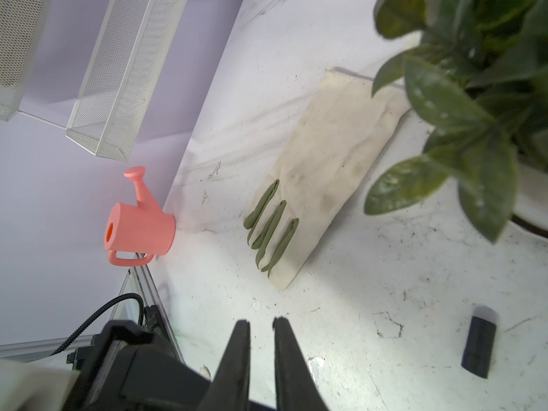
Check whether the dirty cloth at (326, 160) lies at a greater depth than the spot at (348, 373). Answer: yes
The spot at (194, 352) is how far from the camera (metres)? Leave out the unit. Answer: 0.383
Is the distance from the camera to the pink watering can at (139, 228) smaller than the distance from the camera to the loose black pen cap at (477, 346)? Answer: no
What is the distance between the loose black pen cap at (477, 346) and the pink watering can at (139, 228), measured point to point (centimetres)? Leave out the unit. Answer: 51.8
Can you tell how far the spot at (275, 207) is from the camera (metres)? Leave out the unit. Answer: 0.317
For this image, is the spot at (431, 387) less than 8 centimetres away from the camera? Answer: no
